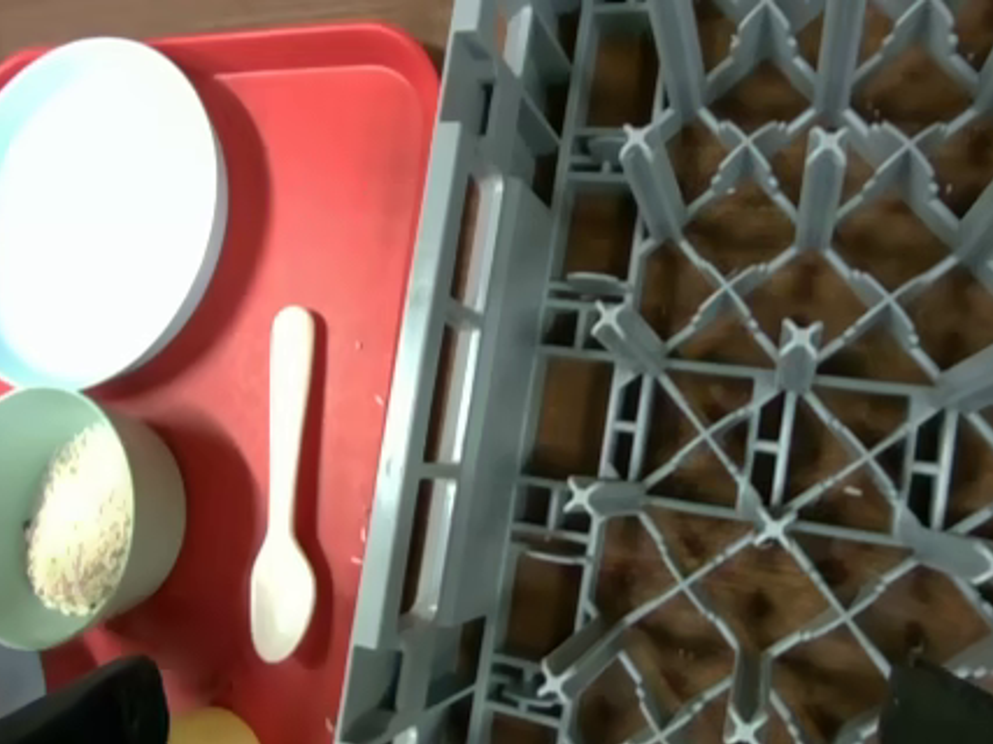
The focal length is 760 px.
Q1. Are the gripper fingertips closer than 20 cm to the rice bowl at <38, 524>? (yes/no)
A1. no

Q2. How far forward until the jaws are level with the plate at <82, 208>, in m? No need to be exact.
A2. About 0.34 m along the axis.

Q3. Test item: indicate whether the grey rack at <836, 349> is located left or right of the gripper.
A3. Hmm, right.

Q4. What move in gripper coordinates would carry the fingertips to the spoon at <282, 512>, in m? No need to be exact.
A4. The hand-frame displacement from the fingertips to the spoon at <282, 512> is 0.11 m to the left, 0.11 m down and 0.22 m forward.

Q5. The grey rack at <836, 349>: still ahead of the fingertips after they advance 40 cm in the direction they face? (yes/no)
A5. no

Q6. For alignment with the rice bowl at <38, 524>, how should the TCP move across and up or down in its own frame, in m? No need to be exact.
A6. Move 0.25 m to the left and 0.14 m down.

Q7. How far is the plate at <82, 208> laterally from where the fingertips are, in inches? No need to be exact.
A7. Should be 9 in to the left.

